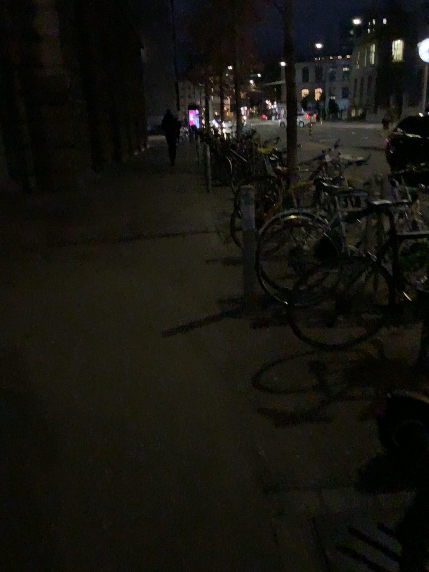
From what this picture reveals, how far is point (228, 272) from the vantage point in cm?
456

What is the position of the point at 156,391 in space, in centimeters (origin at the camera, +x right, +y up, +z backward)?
(-31, -61, -260)

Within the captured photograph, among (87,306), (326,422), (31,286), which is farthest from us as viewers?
(31,286)

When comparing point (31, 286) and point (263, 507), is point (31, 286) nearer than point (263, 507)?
No

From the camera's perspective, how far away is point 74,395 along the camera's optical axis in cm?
257

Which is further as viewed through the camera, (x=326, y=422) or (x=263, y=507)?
(x=326, y=422)

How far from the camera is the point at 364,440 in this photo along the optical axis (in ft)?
7.11

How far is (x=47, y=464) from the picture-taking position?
6.72ft

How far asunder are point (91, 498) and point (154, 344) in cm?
136

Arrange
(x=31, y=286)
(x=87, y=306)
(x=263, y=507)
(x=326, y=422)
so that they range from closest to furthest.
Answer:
(x=263, y=507) < (x=326, y=422) < (x=87, y=306) < (x=31, y=286)

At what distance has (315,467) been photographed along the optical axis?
2020 millimetres

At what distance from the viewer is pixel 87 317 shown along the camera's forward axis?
11.7 ft

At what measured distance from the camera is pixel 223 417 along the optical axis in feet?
7.73

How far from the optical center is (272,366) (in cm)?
284

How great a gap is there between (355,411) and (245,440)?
0.60 m

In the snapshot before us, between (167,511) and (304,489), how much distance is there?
550 millimetres

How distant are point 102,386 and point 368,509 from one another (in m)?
1.50

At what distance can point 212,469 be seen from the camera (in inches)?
79.4

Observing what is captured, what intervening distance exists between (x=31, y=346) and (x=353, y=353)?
82.3 inches

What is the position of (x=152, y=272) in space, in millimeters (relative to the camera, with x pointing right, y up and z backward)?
(-595, 69, -4566)

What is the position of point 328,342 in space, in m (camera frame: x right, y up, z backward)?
(0.75, -0.41, -3.10)

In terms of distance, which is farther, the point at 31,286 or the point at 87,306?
the point at 31,286

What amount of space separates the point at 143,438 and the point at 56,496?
466 mm
